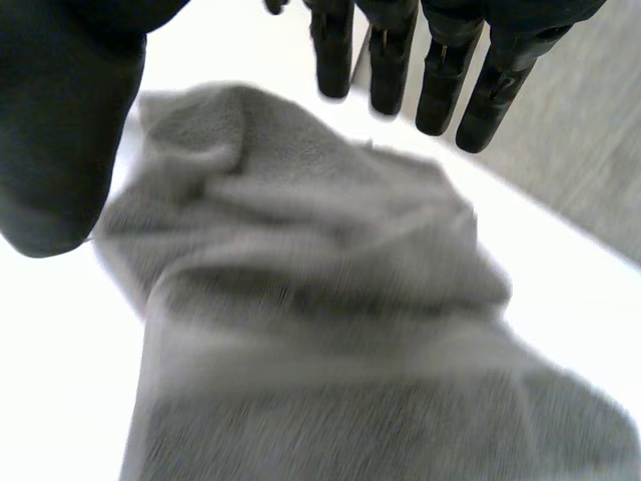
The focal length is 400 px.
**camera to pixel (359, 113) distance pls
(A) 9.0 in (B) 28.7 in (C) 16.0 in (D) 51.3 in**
B

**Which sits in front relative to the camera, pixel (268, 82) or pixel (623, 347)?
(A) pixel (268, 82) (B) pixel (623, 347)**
B

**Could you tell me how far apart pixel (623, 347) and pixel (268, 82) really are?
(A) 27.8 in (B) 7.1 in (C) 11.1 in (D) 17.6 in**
A

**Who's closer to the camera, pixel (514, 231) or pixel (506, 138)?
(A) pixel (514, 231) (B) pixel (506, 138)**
A

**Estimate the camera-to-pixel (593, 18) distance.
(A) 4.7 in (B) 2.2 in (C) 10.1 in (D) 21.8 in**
D

